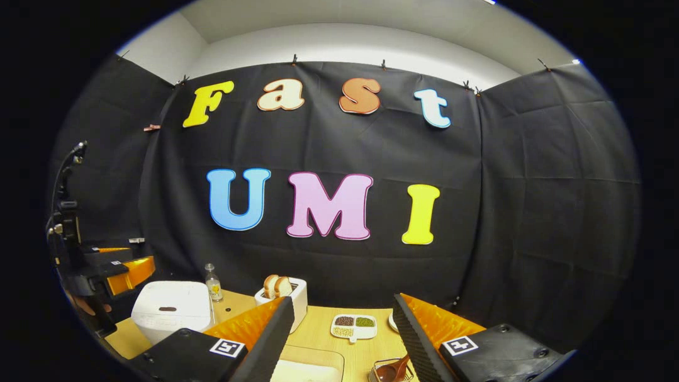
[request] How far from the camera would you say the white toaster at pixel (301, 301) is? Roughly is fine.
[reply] 591 mm
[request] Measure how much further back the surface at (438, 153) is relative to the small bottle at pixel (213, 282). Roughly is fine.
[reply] 265 mm
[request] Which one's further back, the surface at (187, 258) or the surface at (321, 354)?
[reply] the surface at (187, 258)
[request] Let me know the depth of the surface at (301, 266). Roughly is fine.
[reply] 813 mm
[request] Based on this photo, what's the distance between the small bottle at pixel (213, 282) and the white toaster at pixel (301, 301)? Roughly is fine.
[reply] 374 mm
